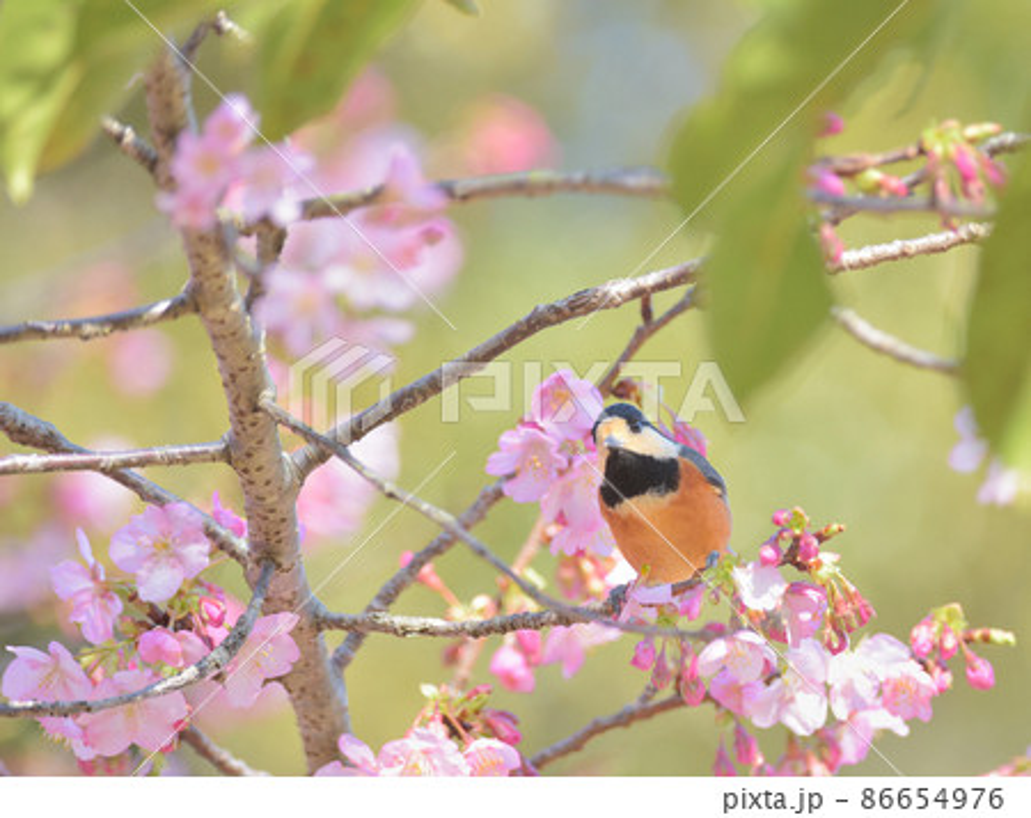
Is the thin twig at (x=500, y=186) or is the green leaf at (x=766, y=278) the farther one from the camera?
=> The thin twig
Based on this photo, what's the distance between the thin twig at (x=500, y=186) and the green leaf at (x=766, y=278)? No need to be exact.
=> ~0.23 m
